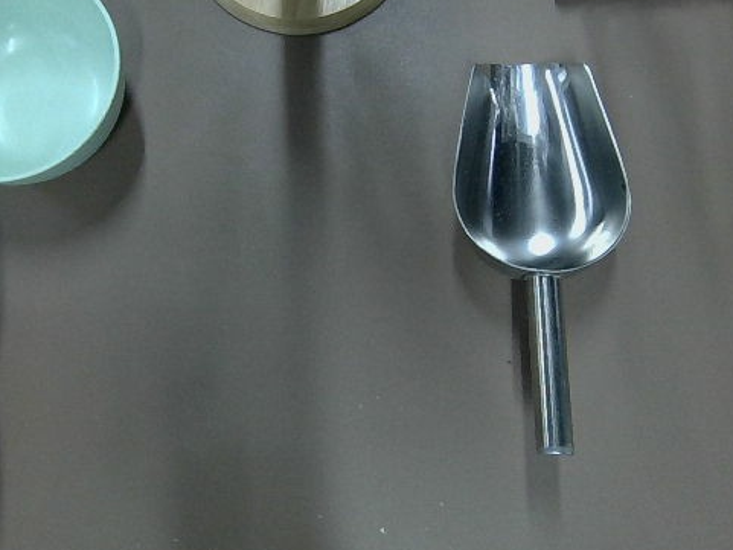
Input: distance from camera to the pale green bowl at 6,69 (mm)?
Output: 444 mm
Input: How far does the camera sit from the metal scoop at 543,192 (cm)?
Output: 40.6 cm
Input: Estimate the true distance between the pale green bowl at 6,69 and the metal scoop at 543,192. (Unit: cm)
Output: 34.5 cm
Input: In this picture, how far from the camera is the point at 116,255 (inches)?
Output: 17.1 in
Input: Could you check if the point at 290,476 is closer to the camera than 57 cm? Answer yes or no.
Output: Yes
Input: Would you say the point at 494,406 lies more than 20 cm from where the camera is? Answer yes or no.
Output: Yes
